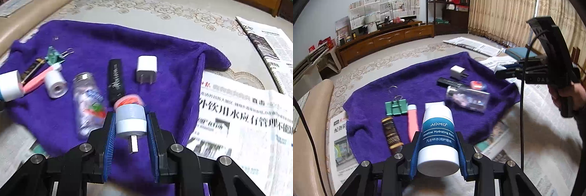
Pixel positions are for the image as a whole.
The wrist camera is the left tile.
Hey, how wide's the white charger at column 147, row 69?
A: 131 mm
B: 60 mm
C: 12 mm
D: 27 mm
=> D
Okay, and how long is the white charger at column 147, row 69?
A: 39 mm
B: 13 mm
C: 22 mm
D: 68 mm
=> A
